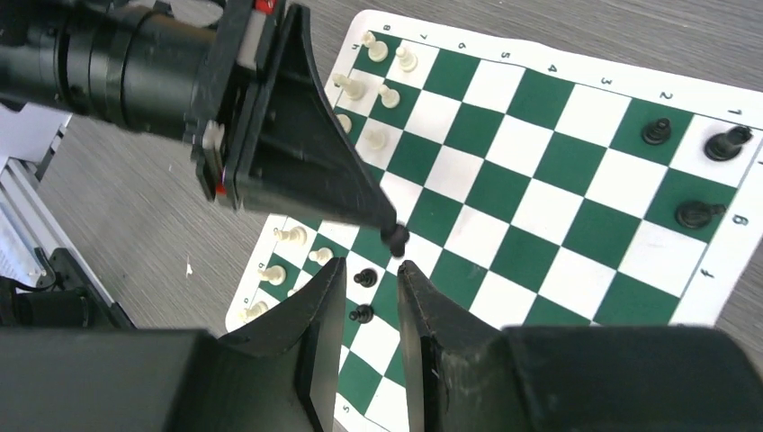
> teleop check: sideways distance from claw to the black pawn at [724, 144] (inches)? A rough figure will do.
Probably 8 in to the right.
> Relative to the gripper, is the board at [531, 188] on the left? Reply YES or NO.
NO
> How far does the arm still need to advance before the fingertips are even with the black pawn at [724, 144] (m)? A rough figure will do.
The black pawn at [724, 144] is 0.10 m ahead.
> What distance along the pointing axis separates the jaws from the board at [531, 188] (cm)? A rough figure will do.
12 cm from the fingertips.
